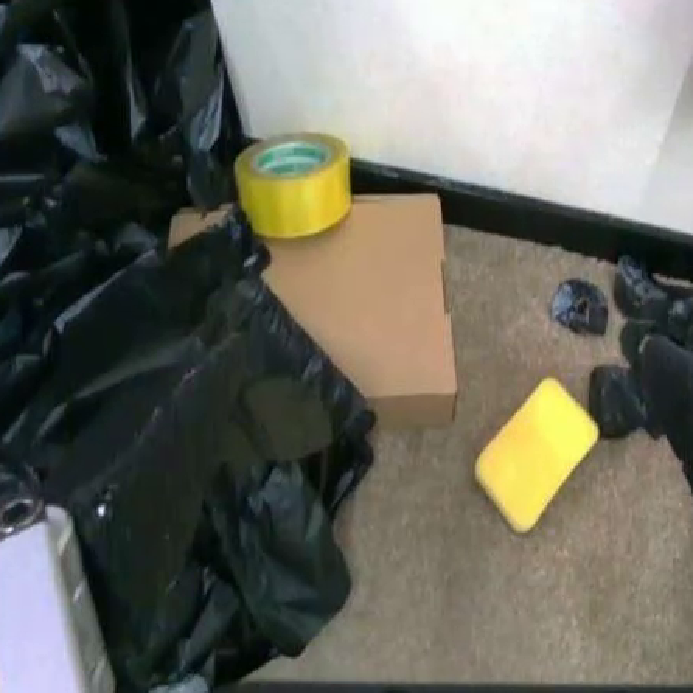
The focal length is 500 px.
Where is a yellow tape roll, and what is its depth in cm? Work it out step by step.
Pixel: (292, 177)
Opposite edges: (239, 188), (349, 183)
Apparent size = sqrt((349 - 239)^2 + (188 - 183)^2) = 110 px
Physical size ≈ 11.2 cm
Distance = focal length * physical size / apparent size = 500 * 11.2 / 110 = 50.9 cm
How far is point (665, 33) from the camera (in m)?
0.414
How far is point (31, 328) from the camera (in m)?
0.449
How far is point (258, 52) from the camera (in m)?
0.516
